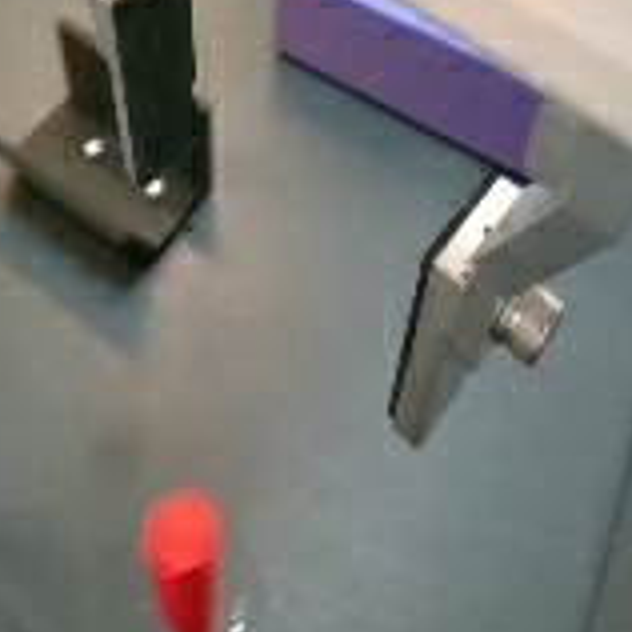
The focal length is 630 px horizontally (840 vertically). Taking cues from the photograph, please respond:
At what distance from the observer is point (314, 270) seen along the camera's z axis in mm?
387

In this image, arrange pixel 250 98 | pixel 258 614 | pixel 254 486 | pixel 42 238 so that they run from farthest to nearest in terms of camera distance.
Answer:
1. pixel 250 98
2. pixel 42 238
3. pixel 254 486
4. pixel 258 614

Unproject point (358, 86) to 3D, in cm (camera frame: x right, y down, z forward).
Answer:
(2.9, -12.3, 46.7)

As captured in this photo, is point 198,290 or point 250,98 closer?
point 198,290

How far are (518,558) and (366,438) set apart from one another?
86 mm

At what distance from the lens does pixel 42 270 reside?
1.189 ft

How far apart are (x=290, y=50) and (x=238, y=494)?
275 mm

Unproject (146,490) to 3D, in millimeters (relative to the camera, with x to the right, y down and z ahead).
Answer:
(-85, 65, 302)

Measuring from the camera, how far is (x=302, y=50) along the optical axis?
1.557 ft

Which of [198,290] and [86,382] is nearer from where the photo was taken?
[86,382]

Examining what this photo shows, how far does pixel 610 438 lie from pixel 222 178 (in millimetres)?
259

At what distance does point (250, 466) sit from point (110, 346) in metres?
0.097

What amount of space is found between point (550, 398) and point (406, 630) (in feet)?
0.449

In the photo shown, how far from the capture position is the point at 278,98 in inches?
18.24

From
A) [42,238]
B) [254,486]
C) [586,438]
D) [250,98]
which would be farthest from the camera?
[250,98]

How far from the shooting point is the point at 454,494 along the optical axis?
0.323 metres

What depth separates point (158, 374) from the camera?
337mm

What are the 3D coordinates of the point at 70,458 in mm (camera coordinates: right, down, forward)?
(-126, 54, 306)

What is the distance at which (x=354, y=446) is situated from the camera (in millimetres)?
330

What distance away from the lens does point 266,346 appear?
355 mm

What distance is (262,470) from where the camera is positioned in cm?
31.6

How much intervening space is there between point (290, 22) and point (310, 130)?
65 millimetres

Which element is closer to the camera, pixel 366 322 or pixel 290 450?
pixel 290 450
